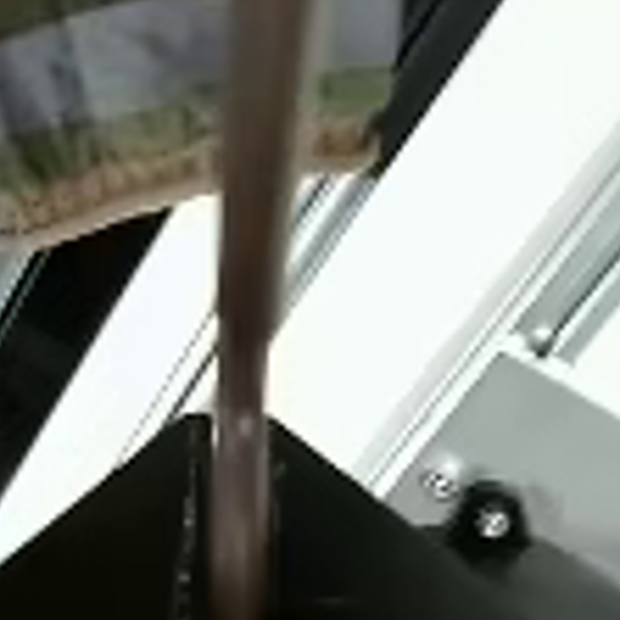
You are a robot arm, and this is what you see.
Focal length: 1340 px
(1) Length of the straight line joining pixel <432, 438> and pixel <192, 103>?
[A] 2.7 inches [B] 7.0 inches [C] 4.4 inches
Solution: [C] 4.4 inches
(2) Please tell me the depth of pixel <438, 36> as seen from the camera.
[A] 3.3 inches [B] 12.2 inches [C] 6.4 inches
Solution: [B] 12.2 inches
(3) Would pixel <377, 544> be farther from the viewpoint than pixel <30, 13>?
[A] Yes [B] No
Solution: [B] No
(4) Pixel <432, 438> is how far from the camera?
[A] 28.1 inches [B] 13.7 inches [C] 3.3 inches [D] 6.7 inches
Solution: [B] 13.7 inches
